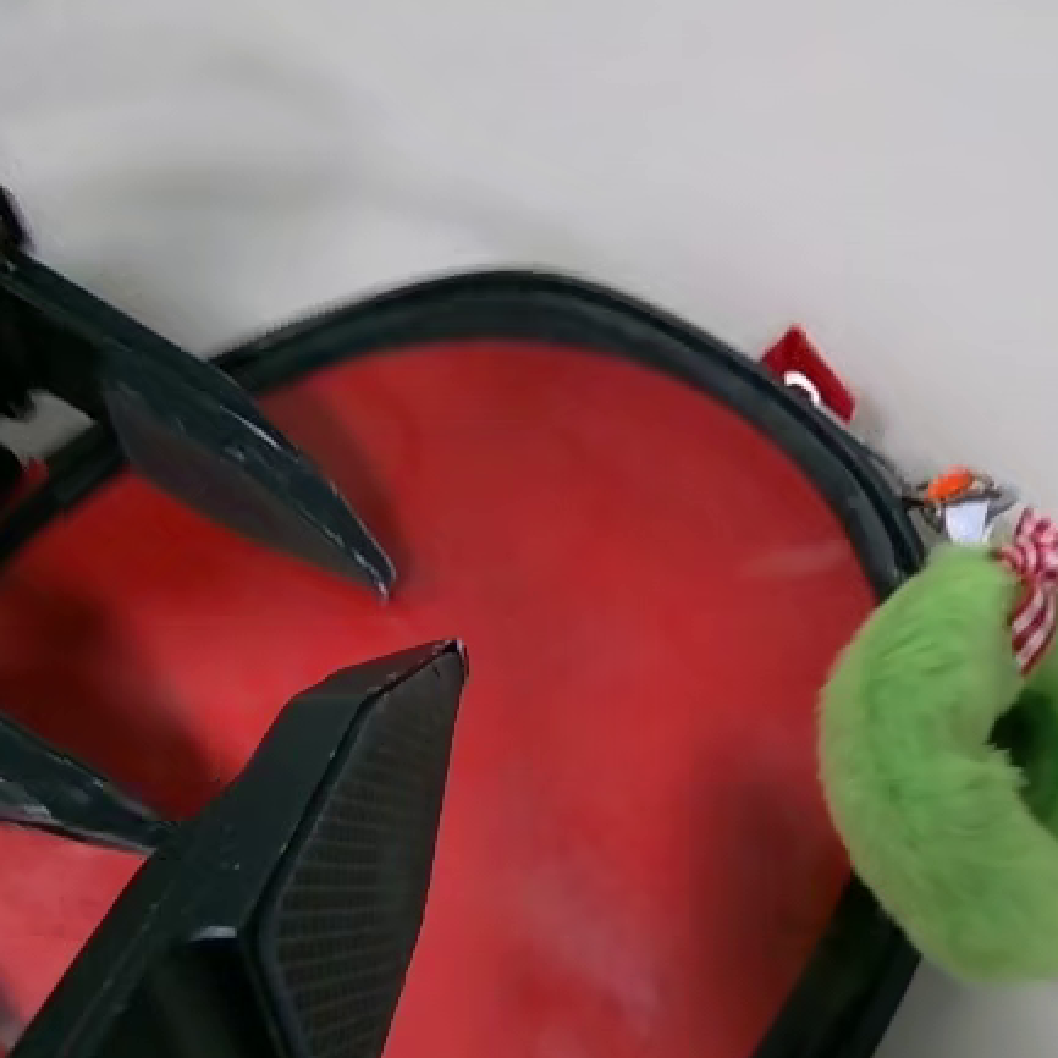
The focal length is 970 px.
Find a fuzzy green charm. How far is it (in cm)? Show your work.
Location: (978, 788)
Opposite edges: (924, 569), (1029, 978)
Apparent span = sqrt((1029 - 924)^2 + (978 - 569)^2) = 422 px
Real span ≈ 5.1 cm
Depth = focal length * real span / apparent span = 970 * 5.1 / 422 = 11.7 cm
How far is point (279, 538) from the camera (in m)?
0.163
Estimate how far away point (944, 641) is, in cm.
11.9
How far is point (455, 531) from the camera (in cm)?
17.0
